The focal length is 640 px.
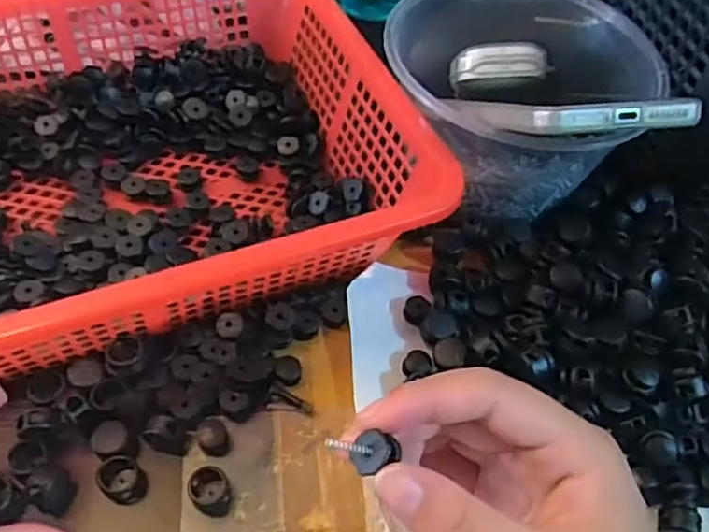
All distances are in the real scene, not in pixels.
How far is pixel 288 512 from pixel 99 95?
0.273 meters

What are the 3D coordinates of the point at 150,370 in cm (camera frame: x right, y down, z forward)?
(-9.5, 4.9, 29.5)

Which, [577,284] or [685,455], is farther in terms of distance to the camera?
[577,284]

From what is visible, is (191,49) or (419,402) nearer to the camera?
(419,402)

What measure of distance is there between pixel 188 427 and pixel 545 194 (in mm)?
220

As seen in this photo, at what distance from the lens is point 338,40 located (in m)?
0.370

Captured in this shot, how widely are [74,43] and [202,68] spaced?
0.073 metres

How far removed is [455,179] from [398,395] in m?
0.131

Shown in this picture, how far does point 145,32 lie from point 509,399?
0.318 m

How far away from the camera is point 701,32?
12.86 inches

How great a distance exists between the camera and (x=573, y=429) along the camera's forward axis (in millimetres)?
204

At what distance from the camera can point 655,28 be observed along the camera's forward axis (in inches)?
13.91

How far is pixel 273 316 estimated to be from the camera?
0.309m

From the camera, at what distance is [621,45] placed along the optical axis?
0.368 m

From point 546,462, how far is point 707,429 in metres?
0.137

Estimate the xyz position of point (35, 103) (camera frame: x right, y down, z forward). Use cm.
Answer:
(-18.6, -9.4, 37.7)

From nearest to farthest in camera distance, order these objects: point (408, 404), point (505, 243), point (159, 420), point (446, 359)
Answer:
point (408, 404) → point (159, 420) → point (446, 359) → point (505, 243)

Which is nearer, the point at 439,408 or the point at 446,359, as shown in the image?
the point at 439,408

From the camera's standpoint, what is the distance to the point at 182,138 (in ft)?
1.274

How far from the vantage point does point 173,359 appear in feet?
0.987

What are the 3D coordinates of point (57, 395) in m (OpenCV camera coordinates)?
(-0.132, 0.058, 0.280)

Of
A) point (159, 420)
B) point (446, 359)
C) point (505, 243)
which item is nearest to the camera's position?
point (159, 420)

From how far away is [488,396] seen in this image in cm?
20.1
